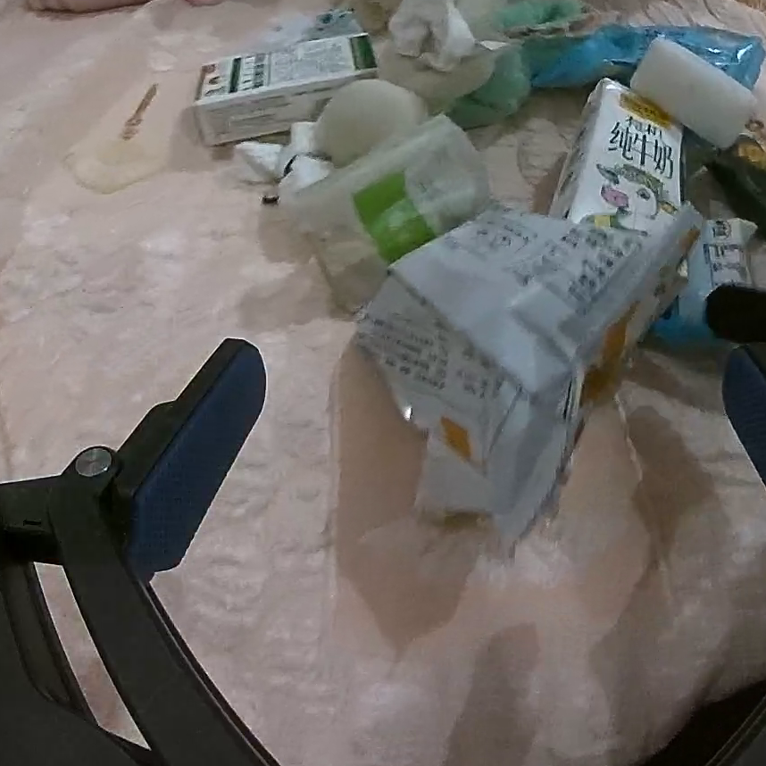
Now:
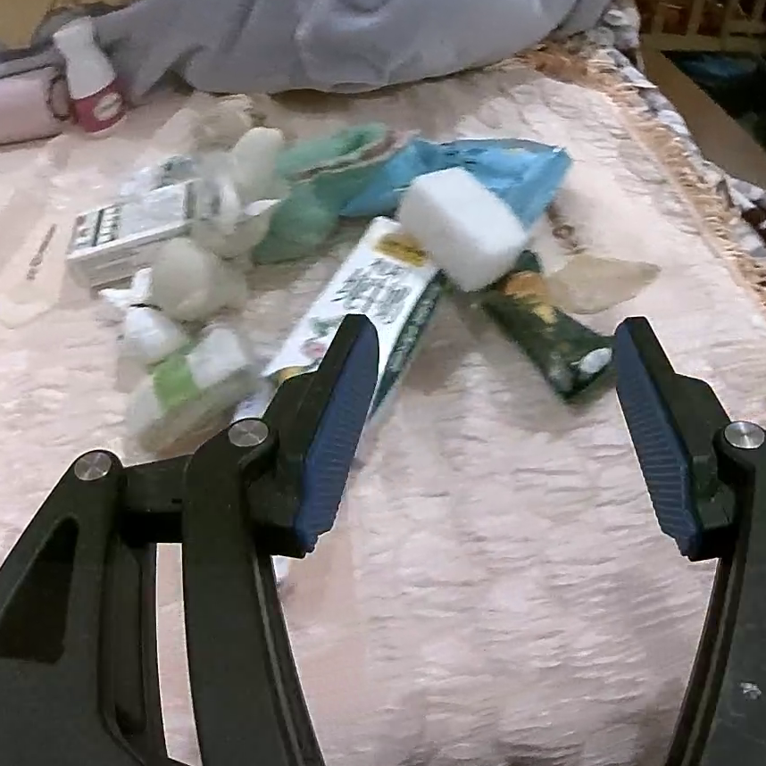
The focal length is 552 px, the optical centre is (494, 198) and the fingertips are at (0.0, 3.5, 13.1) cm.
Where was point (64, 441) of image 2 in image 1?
[189, 322]
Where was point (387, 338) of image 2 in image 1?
[673, 193]
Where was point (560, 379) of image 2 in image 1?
out of view
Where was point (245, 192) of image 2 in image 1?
[472, 29]
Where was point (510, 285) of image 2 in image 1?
[741, 150]
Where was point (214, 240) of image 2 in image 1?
[421, 80]
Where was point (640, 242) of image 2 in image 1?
out of view
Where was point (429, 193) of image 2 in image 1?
[673, 52]
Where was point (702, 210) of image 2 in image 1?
out of view
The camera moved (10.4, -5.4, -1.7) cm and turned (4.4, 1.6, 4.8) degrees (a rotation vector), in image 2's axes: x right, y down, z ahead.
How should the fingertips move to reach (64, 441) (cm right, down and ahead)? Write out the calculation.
In image 1: (189, 322)
Lens distortion: too large to triangulate
Estimated depth ≈ 20.7 cm
Right of the camera ≈ -23.2 cm
Down from the camera ≈ 13.1 cm
From the fingertips = (right, down, depth) - fingertips = (-23.2, 13.1, 20.7) - (0.0, 3.5, 13.1) = (-23.2, 9.6, 7.6) cm
Is that point where the fingertips would close? no
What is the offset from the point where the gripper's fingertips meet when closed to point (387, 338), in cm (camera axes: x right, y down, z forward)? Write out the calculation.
In image 1: (673, 193)
Lens distortion: small
With the camera's turn undone = (673, 193) rotated by (-4.4, -1.6, -4.8) degrees = (657, 221)
Shift in x = 657 - 387 = 270 px
Pixels from centre = 657 - 494 = 163 px
Depth = (focal length × move right - pixels from centre × move ahead) / shift = (552 × 10.4 - 163 × (-1.7)) / 270 = (5740.8 - (-277.1)) / 270 = 6017.9 / 270 = 22.3 cm
Right of the camera ≈ -4.5 cm
Down from the camera ≈ 5.9 cm
From the fingertips = (right, down, depth) - fingertips = (-4.5, 5.9, 22.3) - (0.0, 3.5, 13.1) = (-4.5, 2.4, 9.2) cm
Is that point where the fingertips would close? no
